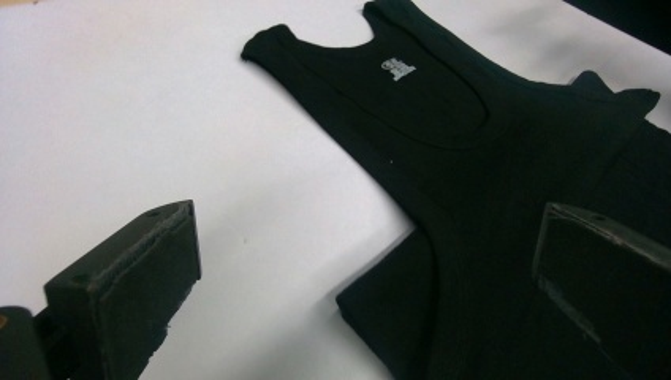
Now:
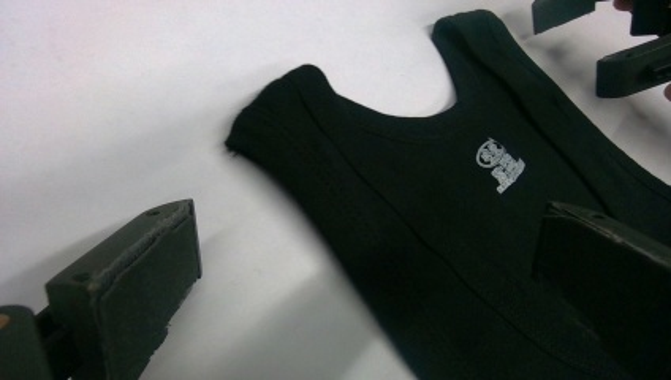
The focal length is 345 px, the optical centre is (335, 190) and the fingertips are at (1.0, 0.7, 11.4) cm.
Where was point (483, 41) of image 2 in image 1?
[395, 11]
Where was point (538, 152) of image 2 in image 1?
[427, 63]
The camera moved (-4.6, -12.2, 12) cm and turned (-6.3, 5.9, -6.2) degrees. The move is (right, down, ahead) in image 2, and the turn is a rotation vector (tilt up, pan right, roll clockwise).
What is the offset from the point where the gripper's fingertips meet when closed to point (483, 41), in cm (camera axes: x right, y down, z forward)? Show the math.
Match in image 1: (395, 11)
Lens distortion: small
Corrected for the turn = (395, 11) rotated by (6.3, -5.9, 6.2) degrees = (384, -31)
Disparity in x = 384 - 483 = -99 px
Pixels from centre = 384 - 335 = 49 px
Depth = (focal length * move right - pixels from centre * move ahead) / disparity = (345 * (-4.6) - 49 * 12) / (-99) = (-1587 - 588) / (-99) = -2175 / (-99) = 22.0 cm
Right of the camera = (x - centre x) * depth / focal length = (483 - 335) * 22.0 / 345 = 9.4 cm
Down from the camera = (y - centre y) * depth / focal length = (41 - 190) * 22.0 / 345 = -9.5 cm
Offset = (right, down, depth) - fingertips = (9.4, -9.5, 22.0) - (1.0, 0.7, 11.4) = (8.4, -10.2, 10.6) cm
If I closed now, would that point be between the fingertips? no
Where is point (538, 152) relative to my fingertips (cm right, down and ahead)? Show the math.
Match in image 1: (427, 63)
Lens distortion: small
Corrected for the turn = (427, 63) rotated by (6.3, -5.9, 6.2) degrees = (409, 31)
Disparity in x = 409 - 538 = -129 px
Pixels from centre = 409 - 335 = 74 px
Depth = (focal length * move right - pixels from centre * move ahead) / disparity = (345 * (-4.6) - 74 * 12) / (-129) = (-1587 - 888) / (-129) = -2475 / (-129) = 19.2 cm
Right of the camera = (x - centre x) * depth / focal length = (538 - 335) * 19.2 / 345 = 11.3 cm
Down from the camera = (y - centre y) * depth / focal length = (152 - 190) * 19.2 / 345 = -2.1 cm
Offset = (right, down, depth) - fingertips = (11.3, -2.1, 19.2) - (1.0, 0.7, 11.4) = (10.3, -2.8, 7.8) cm
If I closed now, would that point be between the fingertips? no
